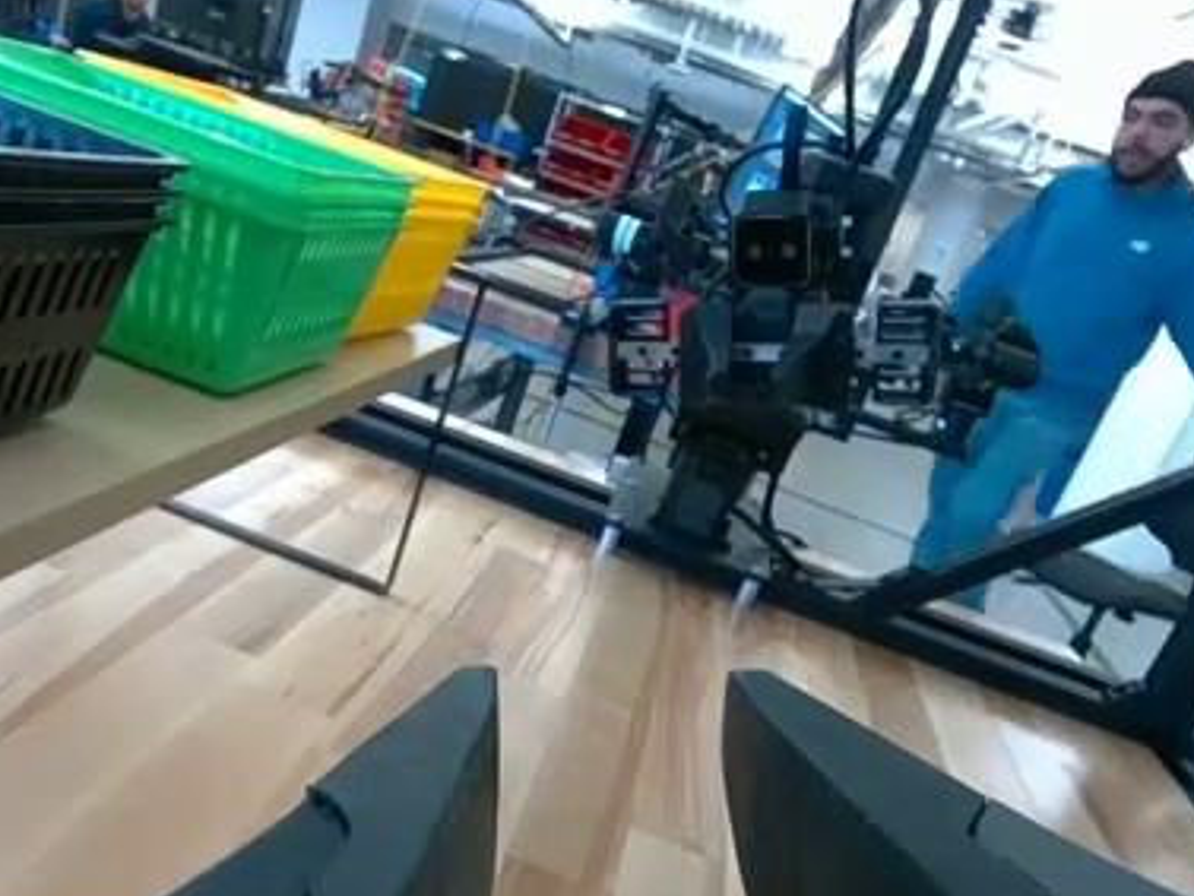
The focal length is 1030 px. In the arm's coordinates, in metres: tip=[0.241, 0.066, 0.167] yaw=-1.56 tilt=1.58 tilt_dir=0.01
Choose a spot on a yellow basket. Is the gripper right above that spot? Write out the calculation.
Yellow basket: at (448, 204)
Spot straight below the gripper: below the picture
Gap right in the picture: about -0.059 m
Gap up in the picture: about 0.348 m
Picture right, in the arm's axes = (cos(yaw), sin(yaw)) = (cos(-1.56), sin(-1.56)) = (0.011, -1.000)
Picture up, in the arm's axes = (-sin(yaw), cos(yaw)) = (1.000, 0.011)
Move = gap right * picture right + gap up * picture up = -0.059 * (0.011, -1.000) + 0.348 * (1.000, 0.011) = (0.347, 0.063) m
Goal = tip + move = (0.241, 0.066) + (0.347, 0.063) = (0.588, 0.129) m
Distance to move = sqrt(0.347^2 + 0.063^2) = 0.353 m
Lined up (within 0.02 m)? 0.353 >= 0.02, so no
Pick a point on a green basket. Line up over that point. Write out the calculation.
Green basket: at (251, 283)
Spot straight below the gripper: below the picture
Gap right in the picture: about -0.093 m
Gap up in the picture: about 0.192 m
Picture right, in the arm's axes = (cos(yaw), sin(yaw)) = (cos(-1.56), sin(-1.56)) = (0.011, -1.000)
Picture up, in the arm's axes = (-sin(yaw), cos(yaw)) = (1.000, 0.011)
Move = gap right * picture right + gap up * picture up = -0.093 * (0.011, -1.000) + 0.192 * (1.000, 0.011) = (0.191, 0.095) m
Goal = tip + move = (0.241, 0.066) + (0.191, 0.095) = (0.432, 0.161) m
Distance to move = sqrt(0.191^2 + 0.095^2) = 0.213 m
Lined up before moving (within 0.02 m)? 0.213 >= 0.02, so no
